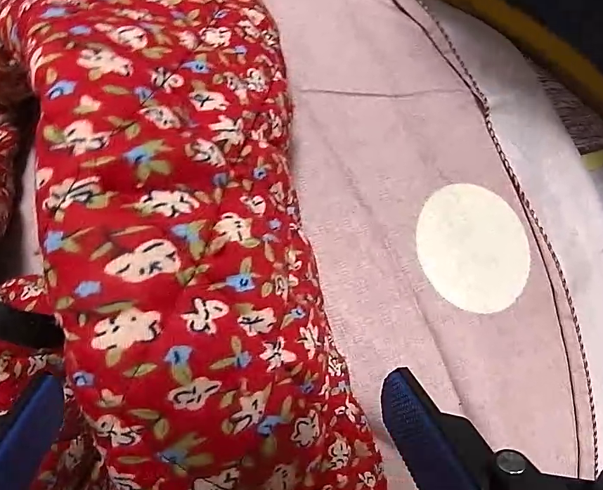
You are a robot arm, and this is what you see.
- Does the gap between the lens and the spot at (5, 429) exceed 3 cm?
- yes
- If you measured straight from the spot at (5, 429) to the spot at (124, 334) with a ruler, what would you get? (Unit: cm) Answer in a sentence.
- In the real scene, the spot at (5, 429) and the spot at (124, 334) are separated by 3.9 cm, point to point.
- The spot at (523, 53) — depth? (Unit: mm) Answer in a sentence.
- The spot at (523, 53) lies at roughly 239 mm from the camera.
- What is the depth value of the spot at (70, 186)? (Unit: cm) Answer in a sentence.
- The spot at (70, 186) has a depth from the camera of 10.6 cm.
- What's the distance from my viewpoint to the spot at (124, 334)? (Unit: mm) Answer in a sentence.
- The range from the camera to the spot at (124, 334) is 101 mm.
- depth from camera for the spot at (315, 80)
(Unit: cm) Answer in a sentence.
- The estimated depth of the spot at (315, 80) from the camera is 21.4 cm.
